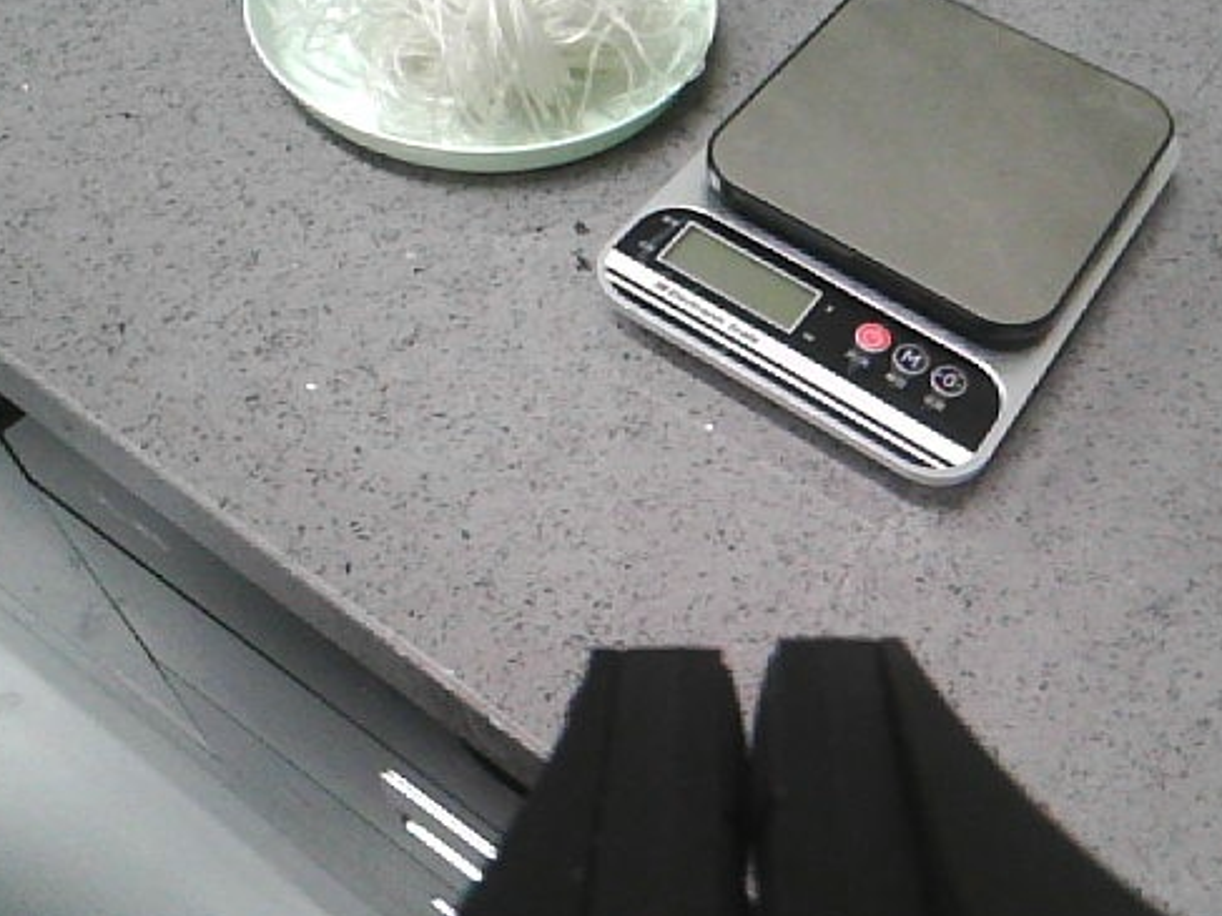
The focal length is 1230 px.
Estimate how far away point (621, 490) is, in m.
0.39
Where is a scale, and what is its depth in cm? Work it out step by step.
Pixel: (887, 242)
Opposite edges: (739, 108), (1075, 322)
Apparent size = √((1075 - 739)² + (322 - 108)²) = 398 px
True size ≈ 14.0 cm
Depth = focal length × true size / apparent size = 1230 × 14.0 / 398 = 43.3 cm
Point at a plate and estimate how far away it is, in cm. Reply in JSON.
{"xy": [317, 76], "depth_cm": 47.0}
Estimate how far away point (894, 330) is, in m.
0.41
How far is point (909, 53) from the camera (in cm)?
47.2
